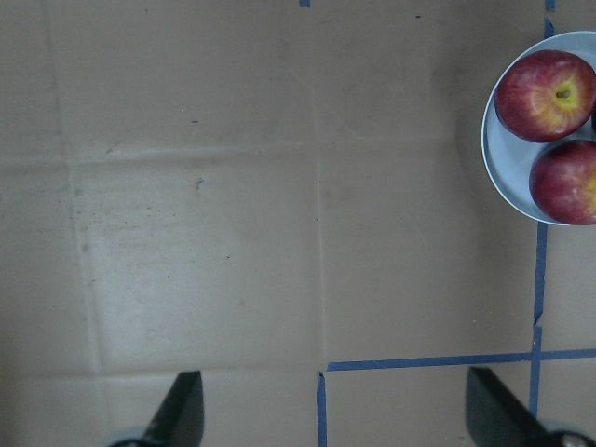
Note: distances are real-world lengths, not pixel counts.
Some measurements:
As the crow flies, pixel (472,163) to pixel (28,169) is 45 cm.
As the crow flies, pixel (29,100) to pixel (511,248) is 51 cm.
As the crow flies, pixel (507,371) to pixel (568,263) is 14 cm.
Looking through the camera, pixel (211,250) is about 45 cm away.
From where the picture was taken, pixel (29,100) is about 42 cm away.
Pixel (28,169) sits 43 cm from the camera.
Pixel (511,248) lies at roughly 46 cm from the camera.
